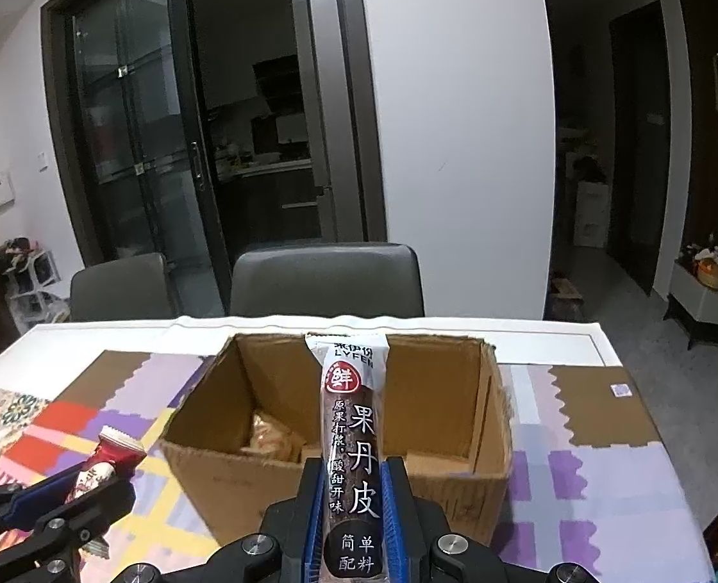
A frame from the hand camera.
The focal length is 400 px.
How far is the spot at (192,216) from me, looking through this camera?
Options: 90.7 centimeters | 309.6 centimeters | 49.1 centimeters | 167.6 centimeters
167.6 centimeters

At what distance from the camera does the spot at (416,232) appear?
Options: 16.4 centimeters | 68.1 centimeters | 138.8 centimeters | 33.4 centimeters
138.8 centimeters

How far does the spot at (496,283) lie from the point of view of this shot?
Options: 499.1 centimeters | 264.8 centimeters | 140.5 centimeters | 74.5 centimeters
140.5 centimeters

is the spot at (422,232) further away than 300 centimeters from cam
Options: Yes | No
No

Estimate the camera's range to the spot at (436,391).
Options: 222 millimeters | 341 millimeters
341 millimeters

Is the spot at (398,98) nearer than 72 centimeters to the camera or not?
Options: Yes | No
No

